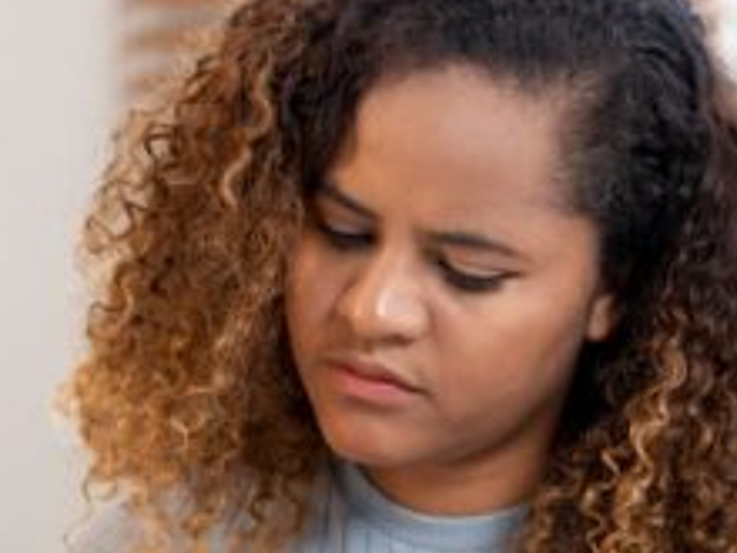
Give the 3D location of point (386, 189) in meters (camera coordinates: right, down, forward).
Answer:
(0.01, -0.05, 1.75)

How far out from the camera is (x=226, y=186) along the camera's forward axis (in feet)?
6.11

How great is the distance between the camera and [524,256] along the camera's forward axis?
176cm

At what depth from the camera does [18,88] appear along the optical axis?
12.1 ft

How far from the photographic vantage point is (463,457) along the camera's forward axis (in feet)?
6.10

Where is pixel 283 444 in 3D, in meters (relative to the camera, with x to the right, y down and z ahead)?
(-0.05, 0.11, 1.89)

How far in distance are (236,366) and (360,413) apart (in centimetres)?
14

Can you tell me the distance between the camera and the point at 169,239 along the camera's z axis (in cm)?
195

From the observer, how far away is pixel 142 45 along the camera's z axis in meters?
3.65

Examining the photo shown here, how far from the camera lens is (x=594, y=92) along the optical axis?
1809 millimetres

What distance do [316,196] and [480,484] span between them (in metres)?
0.22

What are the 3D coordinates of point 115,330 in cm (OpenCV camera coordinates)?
(-17, 4, 196)

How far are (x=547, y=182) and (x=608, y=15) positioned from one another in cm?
13

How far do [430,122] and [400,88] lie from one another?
0.11ft

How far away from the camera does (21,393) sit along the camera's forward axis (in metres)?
3.67

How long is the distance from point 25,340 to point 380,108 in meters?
1.95

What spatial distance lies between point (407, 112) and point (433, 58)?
0.13 feet

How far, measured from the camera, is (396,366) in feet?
5.70
